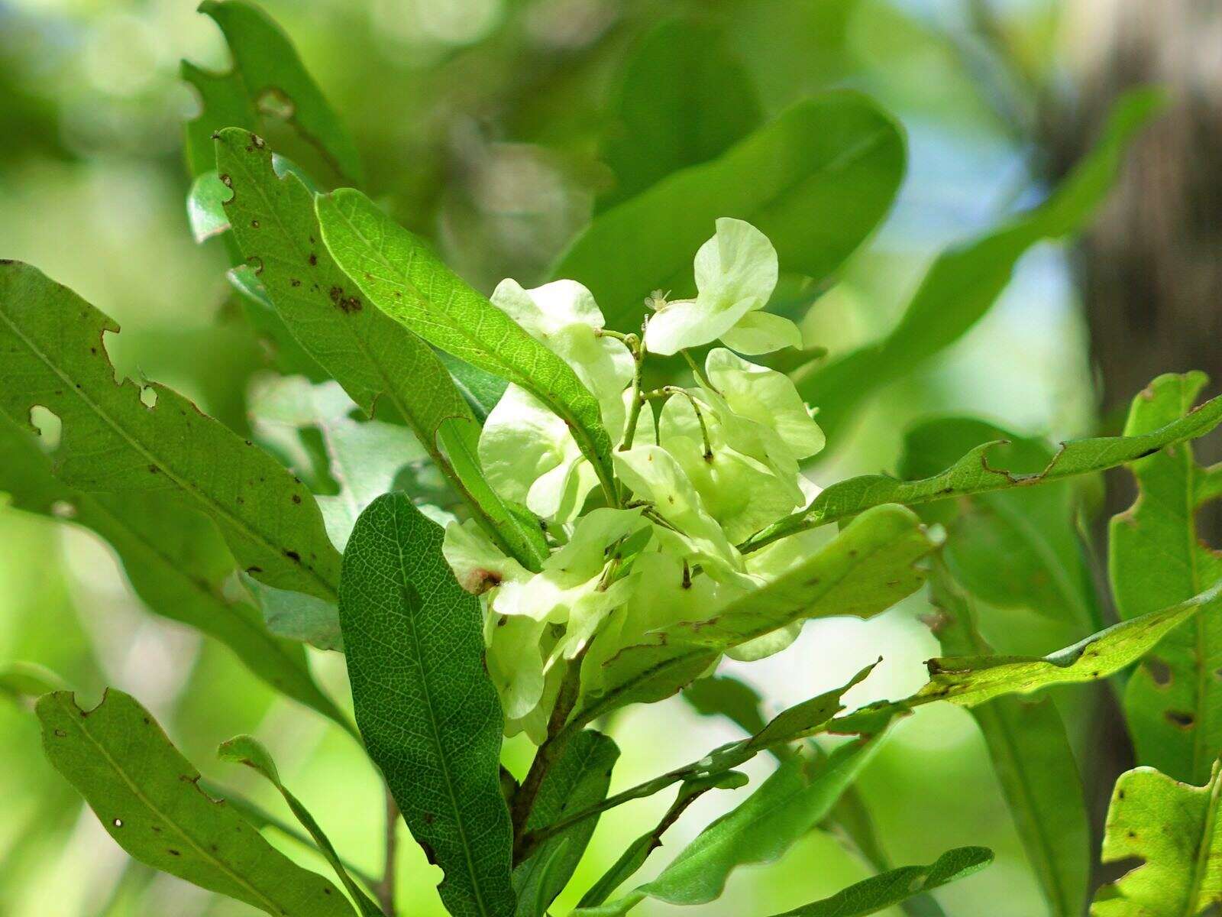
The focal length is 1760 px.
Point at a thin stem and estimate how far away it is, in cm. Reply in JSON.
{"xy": [547, 752], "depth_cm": 23.1}
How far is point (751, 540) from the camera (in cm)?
23.7
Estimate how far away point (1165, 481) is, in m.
0.28
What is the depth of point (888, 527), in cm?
20.0
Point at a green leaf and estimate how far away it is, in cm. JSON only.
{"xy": [360, 332], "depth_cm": 23.9}
